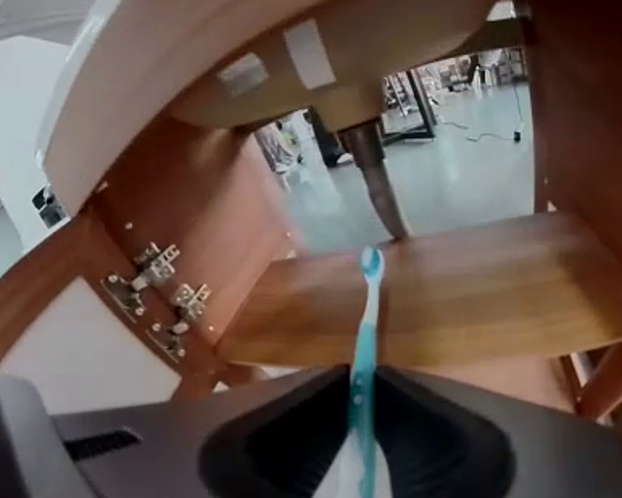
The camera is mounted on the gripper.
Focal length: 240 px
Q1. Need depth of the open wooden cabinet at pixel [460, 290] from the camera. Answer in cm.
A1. 24.2

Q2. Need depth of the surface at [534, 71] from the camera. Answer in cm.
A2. 23.1

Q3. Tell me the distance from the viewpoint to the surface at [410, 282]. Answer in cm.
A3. 29.1

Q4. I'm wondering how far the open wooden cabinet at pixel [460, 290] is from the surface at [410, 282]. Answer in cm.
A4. 6.6

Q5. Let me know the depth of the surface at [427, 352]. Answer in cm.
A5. 20.8

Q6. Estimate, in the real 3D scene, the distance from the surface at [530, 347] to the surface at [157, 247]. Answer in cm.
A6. 43.7

